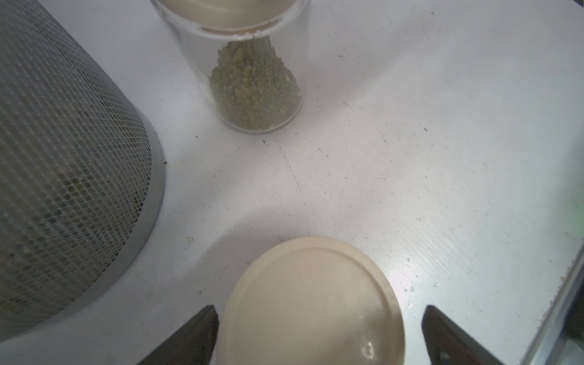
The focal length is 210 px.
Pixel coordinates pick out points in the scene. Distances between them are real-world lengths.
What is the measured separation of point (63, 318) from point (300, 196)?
18.4cm

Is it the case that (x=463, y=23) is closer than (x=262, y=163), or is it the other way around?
(x=262, y=163)

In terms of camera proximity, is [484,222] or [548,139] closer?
[484,222]

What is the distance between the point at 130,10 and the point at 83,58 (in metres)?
0.157

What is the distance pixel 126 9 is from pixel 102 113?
182 mm

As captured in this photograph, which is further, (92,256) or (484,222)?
(484,222)

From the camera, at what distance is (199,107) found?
0.652 feet

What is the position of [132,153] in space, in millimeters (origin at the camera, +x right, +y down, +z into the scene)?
(-103, -17, 142)

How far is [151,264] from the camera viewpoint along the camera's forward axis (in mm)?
160

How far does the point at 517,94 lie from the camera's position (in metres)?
0.210

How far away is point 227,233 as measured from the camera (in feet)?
0.547

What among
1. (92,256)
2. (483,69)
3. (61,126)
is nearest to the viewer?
(61,126)

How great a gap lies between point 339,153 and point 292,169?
45 millimetres

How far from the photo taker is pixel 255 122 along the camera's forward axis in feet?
0.553

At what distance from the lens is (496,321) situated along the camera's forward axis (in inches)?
5.92

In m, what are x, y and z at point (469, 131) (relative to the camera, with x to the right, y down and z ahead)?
(0.177, -0.048, 0.196)

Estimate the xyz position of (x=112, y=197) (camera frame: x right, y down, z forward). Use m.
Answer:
(-0.103, 0.009, 0.127)

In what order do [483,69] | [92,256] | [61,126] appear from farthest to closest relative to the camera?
[483,69], [92,256], [61,126]

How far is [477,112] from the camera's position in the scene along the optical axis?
0.202 m

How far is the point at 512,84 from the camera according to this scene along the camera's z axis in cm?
21.3

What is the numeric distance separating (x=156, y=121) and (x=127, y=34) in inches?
4.03

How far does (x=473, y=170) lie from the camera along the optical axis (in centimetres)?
18.5

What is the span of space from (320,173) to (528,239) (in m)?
0.194
